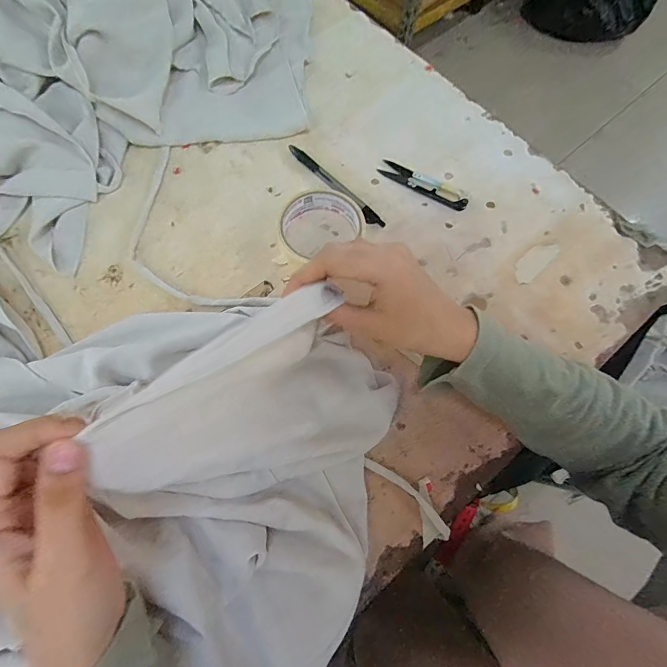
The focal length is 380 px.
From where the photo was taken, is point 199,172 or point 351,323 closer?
point 351,323

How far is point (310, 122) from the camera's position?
454 millimetres

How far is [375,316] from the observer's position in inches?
10.22

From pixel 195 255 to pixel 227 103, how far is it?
193 mm

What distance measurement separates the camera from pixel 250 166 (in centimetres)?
43.0

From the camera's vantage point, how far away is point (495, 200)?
0.429m

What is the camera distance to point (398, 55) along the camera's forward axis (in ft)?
1.622

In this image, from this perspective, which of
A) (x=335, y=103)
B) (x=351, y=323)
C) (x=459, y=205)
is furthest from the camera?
(x=335, y=103)

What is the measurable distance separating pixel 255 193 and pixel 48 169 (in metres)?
0.212

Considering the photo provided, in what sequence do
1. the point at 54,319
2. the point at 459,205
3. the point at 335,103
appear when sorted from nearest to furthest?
the point at 54,319, the point at 459,205, the point at 335,103

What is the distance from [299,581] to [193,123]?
47.7cm

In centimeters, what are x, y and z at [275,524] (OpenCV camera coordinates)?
(-4.6, 15.1, 28.6)

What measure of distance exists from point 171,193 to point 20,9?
9.08 inches

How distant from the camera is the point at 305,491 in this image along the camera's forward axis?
30.7 cm

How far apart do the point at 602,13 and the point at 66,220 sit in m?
2.067

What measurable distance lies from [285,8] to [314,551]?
24.11 inches

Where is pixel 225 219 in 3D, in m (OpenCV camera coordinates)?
(-0.117, -0.122, 0.411)

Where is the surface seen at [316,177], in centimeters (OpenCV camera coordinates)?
(-2.0, -16.9, 42.3)

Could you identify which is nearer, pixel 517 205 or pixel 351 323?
pixel 351 323

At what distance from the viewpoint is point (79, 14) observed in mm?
411

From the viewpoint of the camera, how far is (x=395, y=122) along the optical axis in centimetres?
46.1

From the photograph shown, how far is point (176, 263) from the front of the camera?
38.6 centimetres

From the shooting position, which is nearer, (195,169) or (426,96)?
(195,169)
